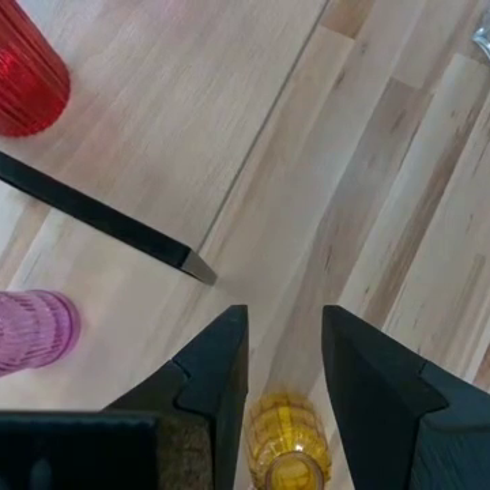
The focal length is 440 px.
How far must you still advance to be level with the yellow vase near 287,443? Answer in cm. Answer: 12.5
